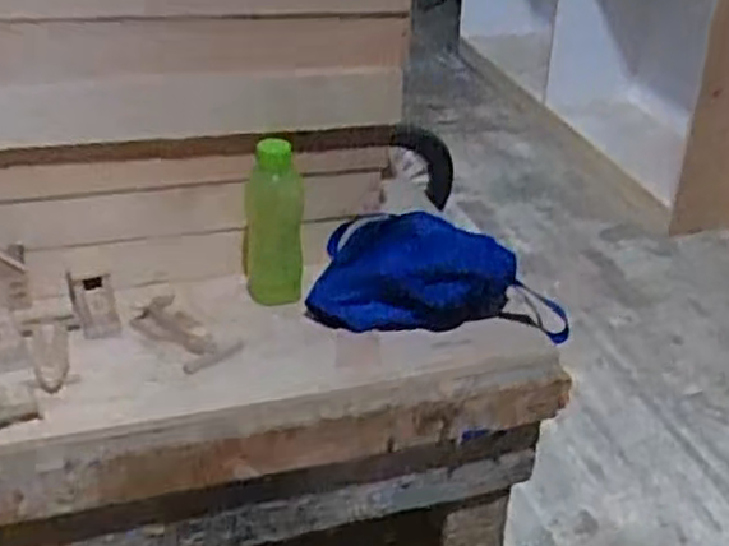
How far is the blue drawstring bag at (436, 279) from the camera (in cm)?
119.1
